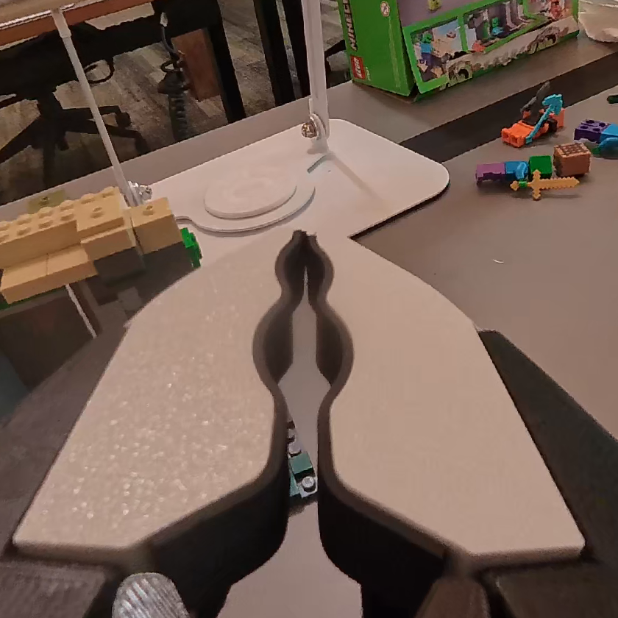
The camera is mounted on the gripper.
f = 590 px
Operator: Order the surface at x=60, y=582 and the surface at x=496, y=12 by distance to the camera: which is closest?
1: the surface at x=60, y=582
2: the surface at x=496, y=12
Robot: 1
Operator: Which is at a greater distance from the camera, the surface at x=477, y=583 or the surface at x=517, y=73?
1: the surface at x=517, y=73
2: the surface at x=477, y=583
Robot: 1
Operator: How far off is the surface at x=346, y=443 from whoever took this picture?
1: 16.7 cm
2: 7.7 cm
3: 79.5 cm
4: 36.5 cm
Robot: 2
